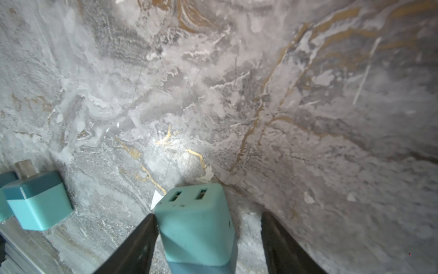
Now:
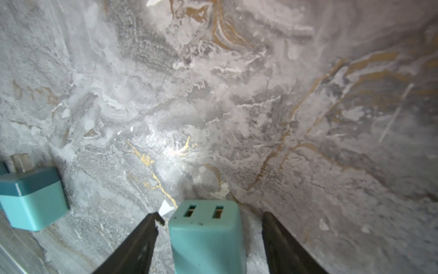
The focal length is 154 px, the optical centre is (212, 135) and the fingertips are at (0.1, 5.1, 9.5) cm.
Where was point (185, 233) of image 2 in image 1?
[170, 217]
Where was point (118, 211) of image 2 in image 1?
[116, 206]
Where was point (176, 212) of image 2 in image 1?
[162, 199]
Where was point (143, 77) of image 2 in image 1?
[122, 72]
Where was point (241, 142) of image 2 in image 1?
[218, 124]
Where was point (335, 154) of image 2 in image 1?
[311, 124]
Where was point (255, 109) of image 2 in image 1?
[227, 88]
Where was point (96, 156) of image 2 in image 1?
[90, 155]
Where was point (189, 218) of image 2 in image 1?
[173, 202]
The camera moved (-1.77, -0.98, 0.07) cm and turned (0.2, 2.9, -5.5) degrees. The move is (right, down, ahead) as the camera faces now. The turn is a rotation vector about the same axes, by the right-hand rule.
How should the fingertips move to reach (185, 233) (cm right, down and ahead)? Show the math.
In image 1: (170, 217)
Lens distortion: small
Corrected for the turn = (170, 217) rotated by (-0.2, -2.9, 5.5) degrees = (154, 214)
Shift in x = 154 - 185 = -31 px
Pixels from centre = 154 - 212 = -58 px
Depth = (focal length · move right - pixels from centre · move ahead) / shift = (154 · (-1.77) - (-58) · 0.07) / (-31) = (-272.58 - (-4.06)) / (-31) = -268.52 / (-31) = 8.7 cm
Right of the camera ≈ -1.5 cm
Down from the camera ≈ 5.2 cm
From the fingertips = (right, down, depth) - fingertips = (-1.5, 5.2, 8.7) - (0.1, 5.1, 9.5) = (-1.6, 0.1, -0.8) cm
Between the fingers? yes
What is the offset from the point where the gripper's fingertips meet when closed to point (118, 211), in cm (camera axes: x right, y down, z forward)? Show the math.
In image 1: (116, 206)
Lens distortion: small
Corrected for the turn = (116, 206) rotated by (-0.2, -2.9, 5.5) degrees = (98, 199)
Shift in x = 98 - 118 = -20 px
Pixels from centre = 98 - 212 = -114 px
Depth = (focal length · move right - pixels from centre · move ahead) / shift = (154 · (-1.77) - (-114) · 0.07) / (-20) = (-272.58 - (-7.98)) / (-20) = -264.6 / (-20) = 13.2 cm
Right of the camera ≈ -8.0 cm
Down from the camera ≈ 6.1 cm
From the fingertips = (right, down, depth) - fingertips = (-8.0, 6.1, 13.2) - (0.1, 5.1, 9.5) = (-8.1, 1.0, 3.7) cm
Between the fingers? no
